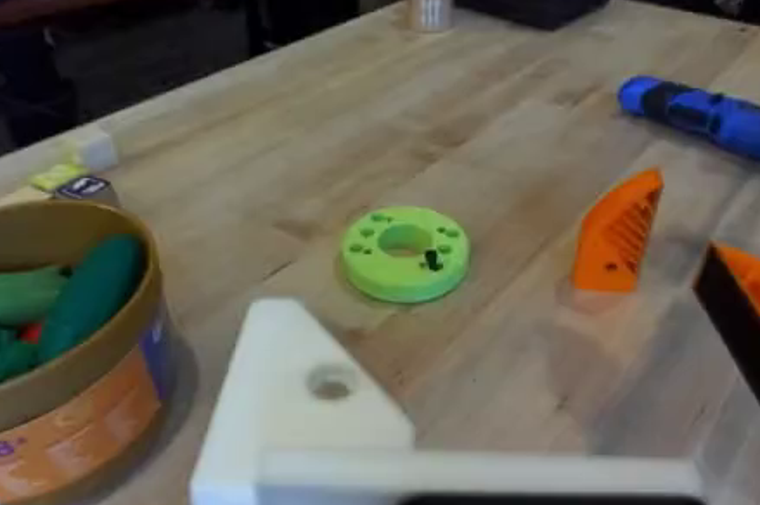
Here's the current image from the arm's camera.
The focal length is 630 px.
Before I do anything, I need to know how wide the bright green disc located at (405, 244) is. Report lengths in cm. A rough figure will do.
9 centimeters.
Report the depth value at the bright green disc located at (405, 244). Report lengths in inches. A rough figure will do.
18 inches.
